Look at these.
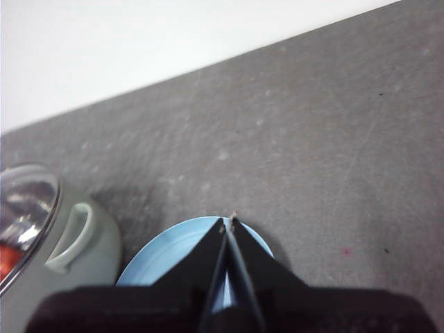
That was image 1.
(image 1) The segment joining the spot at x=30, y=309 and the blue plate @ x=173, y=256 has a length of 15.7 centimeters.
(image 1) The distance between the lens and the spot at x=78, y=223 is 33.9 centimeters.
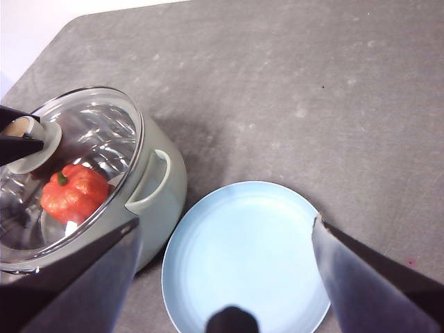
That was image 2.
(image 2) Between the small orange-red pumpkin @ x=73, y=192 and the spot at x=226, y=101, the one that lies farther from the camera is the spot at x=226, y=101.
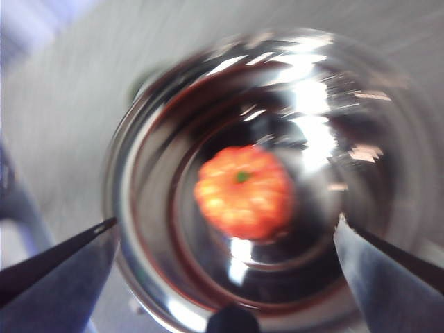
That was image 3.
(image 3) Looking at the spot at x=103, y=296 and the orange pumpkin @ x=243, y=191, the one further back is the orange pumpkin @ x=243, y=191.
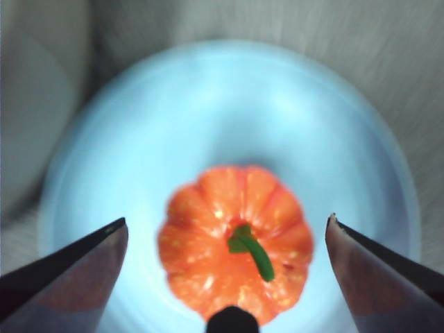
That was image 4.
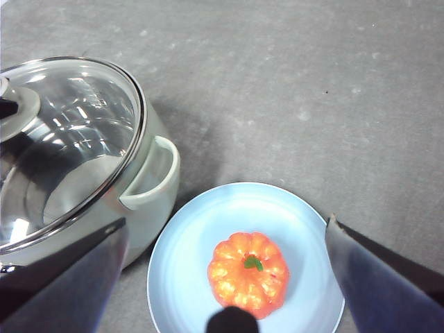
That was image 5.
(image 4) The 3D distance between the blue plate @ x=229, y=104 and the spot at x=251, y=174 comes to 7.1 centimeters.
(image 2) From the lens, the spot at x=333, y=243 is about 9.4 centimeters away.
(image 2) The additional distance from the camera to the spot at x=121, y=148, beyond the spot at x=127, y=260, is 37.8 centimeters.
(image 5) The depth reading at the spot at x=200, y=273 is 34.5 centimeters.
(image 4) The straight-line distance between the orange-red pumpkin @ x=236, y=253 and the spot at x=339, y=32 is 16.2 centimeters.
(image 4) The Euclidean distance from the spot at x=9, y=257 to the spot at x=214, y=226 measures 15.6 centimeters.
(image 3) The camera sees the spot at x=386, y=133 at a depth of 22.5 centimeters.
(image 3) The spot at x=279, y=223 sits 24.1 centimeters from the camera.
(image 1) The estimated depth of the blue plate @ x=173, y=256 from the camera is 39.7 centimeters.
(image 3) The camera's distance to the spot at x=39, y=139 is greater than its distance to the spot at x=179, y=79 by 21.4 centimeters.
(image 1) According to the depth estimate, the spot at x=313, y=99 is 51.3 centimeters from the camera.
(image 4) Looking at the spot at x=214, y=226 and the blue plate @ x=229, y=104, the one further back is the blue plate @ x=229, y=104.
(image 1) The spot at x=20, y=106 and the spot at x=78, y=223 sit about 73.7 centimeters from each other.
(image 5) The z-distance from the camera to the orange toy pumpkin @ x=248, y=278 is 28.2 centimeters.
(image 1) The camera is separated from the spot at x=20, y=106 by 89.1 centimeters.
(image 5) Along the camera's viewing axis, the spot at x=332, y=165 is 39.7 centimeters out.
